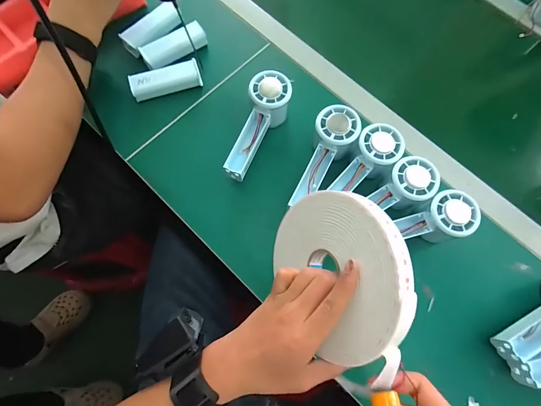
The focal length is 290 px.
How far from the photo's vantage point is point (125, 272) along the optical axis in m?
1.079

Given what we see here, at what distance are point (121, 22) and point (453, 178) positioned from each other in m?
0.571

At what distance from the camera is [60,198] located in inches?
19.62

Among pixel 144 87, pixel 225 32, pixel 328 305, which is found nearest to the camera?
pixel 328 305

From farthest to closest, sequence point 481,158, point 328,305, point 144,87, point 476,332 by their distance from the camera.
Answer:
point 481,158 > point 144,87 > point 476,332 > point 328,305

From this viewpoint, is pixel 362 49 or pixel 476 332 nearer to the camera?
pixel 476 332

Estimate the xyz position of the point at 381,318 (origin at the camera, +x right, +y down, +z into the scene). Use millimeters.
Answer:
(85, 89, 227)

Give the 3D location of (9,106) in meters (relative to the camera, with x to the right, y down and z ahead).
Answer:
(-0.286, -0.106, 0.322)

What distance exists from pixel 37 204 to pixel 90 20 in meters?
0.247

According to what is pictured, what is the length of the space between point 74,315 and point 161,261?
721 millimetres

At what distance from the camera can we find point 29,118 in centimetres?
33.7

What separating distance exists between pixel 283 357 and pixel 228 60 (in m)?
0.445

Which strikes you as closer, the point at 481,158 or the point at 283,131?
the point at 283,131

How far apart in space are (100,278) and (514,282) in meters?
1.155

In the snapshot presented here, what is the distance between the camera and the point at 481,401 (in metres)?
0.342

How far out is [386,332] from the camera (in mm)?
222

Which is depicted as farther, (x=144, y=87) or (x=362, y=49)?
(x=362, y=49)

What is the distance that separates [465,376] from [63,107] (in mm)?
592

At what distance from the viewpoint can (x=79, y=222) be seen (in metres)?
0.521

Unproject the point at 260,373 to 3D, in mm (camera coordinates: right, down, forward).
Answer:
(-9, 146, 252)

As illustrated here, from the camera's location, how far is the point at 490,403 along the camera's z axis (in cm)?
34.0

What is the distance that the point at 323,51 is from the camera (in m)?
1.234

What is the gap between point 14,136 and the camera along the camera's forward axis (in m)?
0.324
